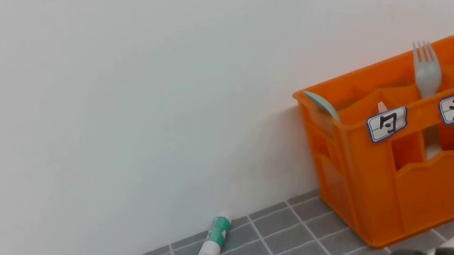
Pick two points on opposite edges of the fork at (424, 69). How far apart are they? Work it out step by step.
Real span ~ 2.3 cm
Opposite edges: (415, 70), (439, 68)
Span in pixels = sqrt((439 - 415)**2 + (70 - 68)**2) = 24 px
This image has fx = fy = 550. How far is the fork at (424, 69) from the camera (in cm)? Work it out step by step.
Depth = focal length * real span / span in pixels = 550 * 2.3 / 24 = 52.7 cm
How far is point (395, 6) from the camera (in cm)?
61.5
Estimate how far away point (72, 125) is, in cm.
59.0
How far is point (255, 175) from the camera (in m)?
0.66
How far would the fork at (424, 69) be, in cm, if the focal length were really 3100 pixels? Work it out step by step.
Depth = focal length * real span / span in pixels = 3100 * 2.3 / 24 = 297.1 cm
